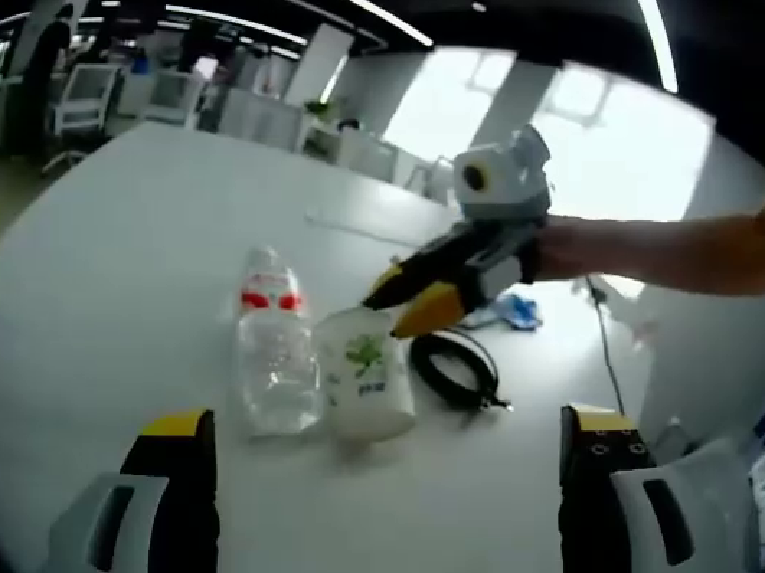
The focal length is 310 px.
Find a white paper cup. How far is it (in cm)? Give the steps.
Location: (360, 360)
Endpoints: (322, 382), (404, 366)
Apparent span = √((404 - 322)² + (382 - 366)²) = 84 px
Actual span ≈ 5.5 cm
Distance = focal length · actual span / apparent span = 310 · 5.5 / 84 = 20.3 cm
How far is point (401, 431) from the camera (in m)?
0.19
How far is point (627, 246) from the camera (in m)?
0.22
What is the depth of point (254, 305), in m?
0.19
